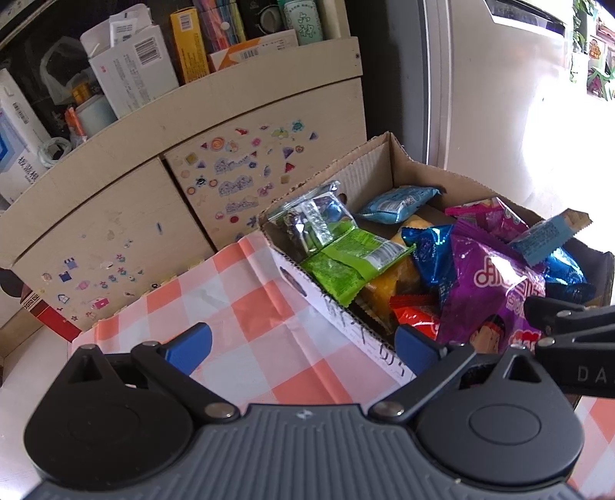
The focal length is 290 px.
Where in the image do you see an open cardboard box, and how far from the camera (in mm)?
[365, 173], 307 mm

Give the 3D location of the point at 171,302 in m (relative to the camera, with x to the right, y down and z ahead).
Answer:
(-0.167, 0.056, 0.332)

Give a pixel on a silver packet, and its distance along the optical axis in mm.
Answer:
(311, 219), 247 mm

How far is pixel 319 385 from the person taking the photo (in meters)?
0.225

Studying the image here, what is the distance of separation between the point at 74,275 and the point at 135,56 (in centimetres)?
27.5

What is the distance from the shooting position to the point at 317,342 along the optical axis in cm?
25.3

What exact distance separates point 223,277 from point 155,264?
0.101m

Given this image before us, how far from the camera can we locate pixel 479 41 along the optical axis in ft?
0.745

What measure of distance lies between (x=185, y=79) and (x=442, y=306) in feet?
1.077

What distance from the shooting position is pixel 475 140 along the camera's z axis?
0.345m

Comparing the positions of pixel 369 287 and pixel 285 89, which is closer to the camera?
pixel 369 287

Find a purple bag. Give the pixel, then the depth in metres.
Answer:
(496, 277), 0.133 metres

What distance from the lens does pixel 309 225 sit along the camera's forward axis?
0.816 feet

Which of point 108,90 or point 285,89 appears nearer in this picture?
point 108,90

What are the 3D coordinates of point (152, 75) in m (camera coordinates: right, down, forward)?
(-0.151, -0.182, 0.213)

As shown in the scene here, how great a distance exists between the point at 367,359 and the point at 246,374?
0.362 feet

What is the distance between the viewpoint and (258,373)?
9.62 inches

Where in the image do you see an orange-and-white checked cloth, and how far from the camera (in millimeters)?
(250, 315), 290 millimeters

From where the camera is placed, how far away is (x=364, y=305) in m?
0.219

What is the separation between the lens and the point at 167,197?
299 millimetres

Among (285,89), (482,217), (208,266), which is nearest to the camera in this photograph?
(482,217)

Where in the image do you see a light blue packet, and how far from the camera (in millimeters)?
[400,200], 278 millimeters

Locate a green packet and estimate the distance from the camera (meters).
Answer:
[346, 262], 0.213 meters
